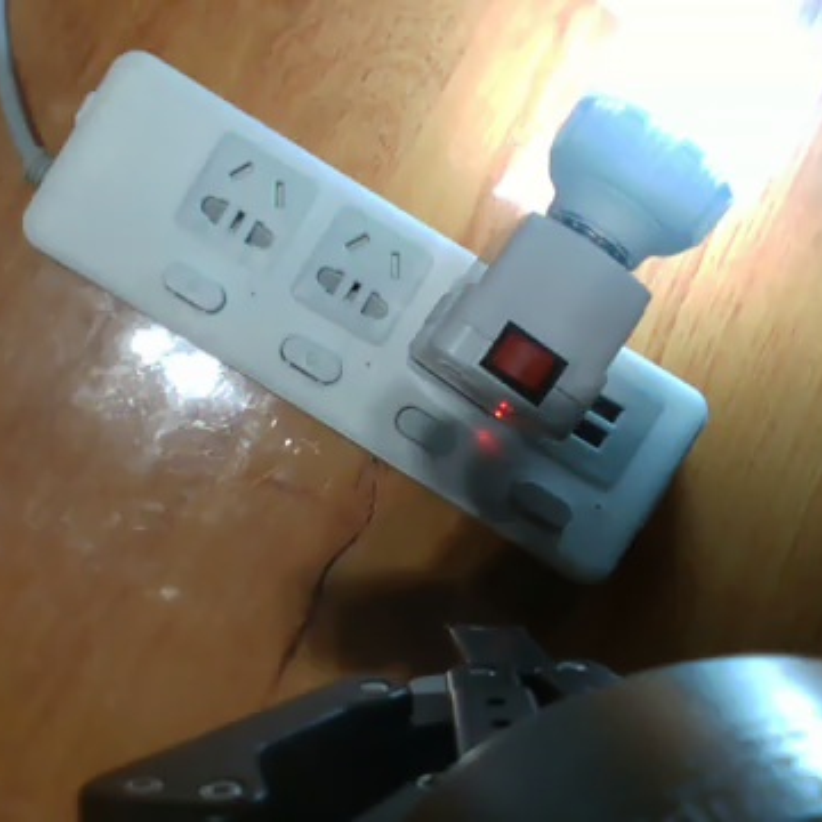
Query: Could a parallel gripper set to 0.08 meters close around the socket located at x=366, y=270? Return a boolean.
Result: true
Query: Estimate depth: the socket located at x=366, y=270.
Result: 33.0 centimeters
